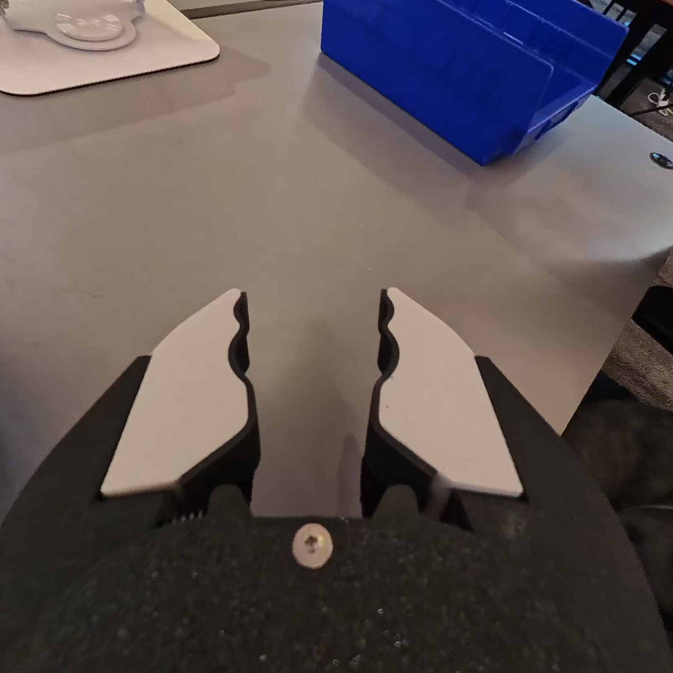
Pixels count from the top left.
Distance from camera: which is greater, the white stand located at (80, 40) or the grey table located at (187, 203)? white stand
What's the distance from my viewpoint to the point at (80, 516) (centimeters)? 5.6
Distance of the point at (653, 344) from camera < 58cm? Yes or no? no
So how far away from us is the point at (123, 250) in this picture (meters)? 0.221
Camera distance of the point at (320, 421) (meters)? 0.203
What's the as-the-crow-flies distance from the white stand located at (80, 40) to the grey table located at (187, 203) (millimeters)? 236
